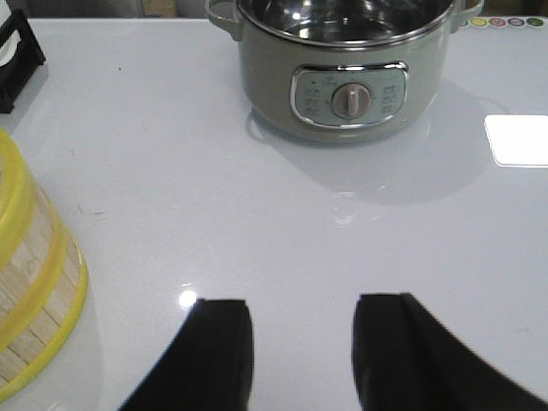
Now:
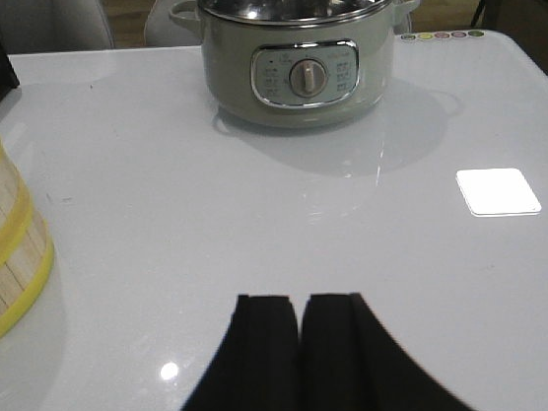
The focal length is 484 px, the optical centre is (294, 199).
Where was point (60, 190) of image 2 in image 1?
[92, 200]
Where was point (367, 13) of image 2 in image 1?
[423, 33]
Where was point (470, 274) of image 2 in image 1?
[504, 341]
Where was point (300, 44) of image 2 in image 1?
[345, 67]
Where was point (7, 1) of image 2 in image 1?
out of view
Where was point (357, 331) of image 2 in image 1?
on the gripper
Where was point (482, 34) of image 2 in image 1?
[542, 22]
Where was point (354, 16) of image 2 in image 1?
[408, 37]
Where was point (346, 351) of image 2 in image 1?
on the gripper
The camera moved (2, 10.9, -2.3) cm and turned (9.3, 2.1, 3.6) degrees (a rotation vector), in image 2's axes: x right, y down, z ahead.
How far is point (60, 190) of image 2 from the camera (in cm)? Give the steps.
Match in image 1: (92, 200)
Lens distortion: small
Without the rotation = (92, 200) rotated by (-9.3, -2.1, -3.6) degrees = (70, 294)
Parallax in y = 294 − 190 = 104 px
Pixels from centre = 294 − 199 = 95 px
Depth = (focal length × move down − pixels from centre × move ahead) ÷ parallax = (484 × 10.9 − 95 × (-2.3)) ÷ 104 = (5275.6 − (-218.5)) ÷ 104 = 5494.1 ÷ 104 = 52.8 cm
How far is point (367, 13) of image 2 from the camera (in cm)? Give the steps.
Match in image 1: (423, 33)
Lens distortion: small
Without the rotation = (423, 33) rotated by (-9.3, -2.1, -3.6) degrees = (392, 111)
Parallax in y = 111 − 13 = 98 px
Pixels from centre = 111 − 199 = -88 px
Depth = (focal length × move down − pixels from centre × move ahead) ÷ parallax = (484 × 10.9 − (-88) × (-2.3)) ÷ 98 = (5275.6 − 202.4) ÷ 98 = 5073.2 ÷ 98 = 51.8 cm
